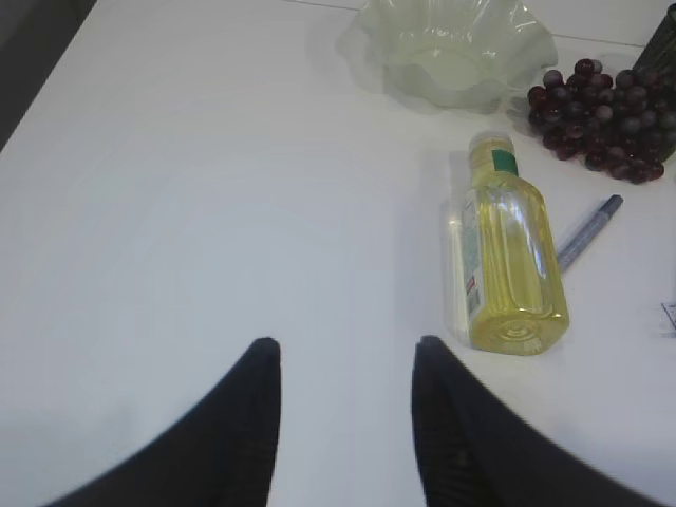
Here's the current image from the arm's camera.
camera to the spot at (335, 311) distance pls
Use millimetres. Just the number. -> 399
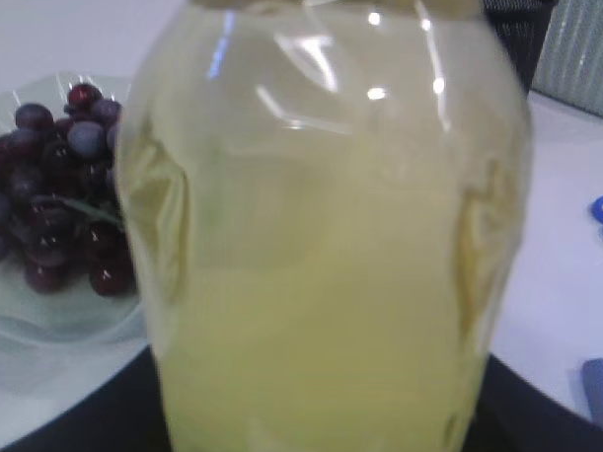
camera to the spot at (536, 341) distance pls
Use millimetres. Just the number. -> 213
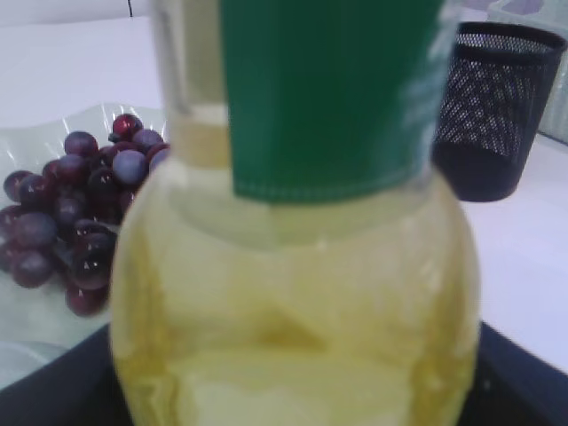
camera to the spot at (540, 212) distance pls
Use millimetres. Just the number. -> 302
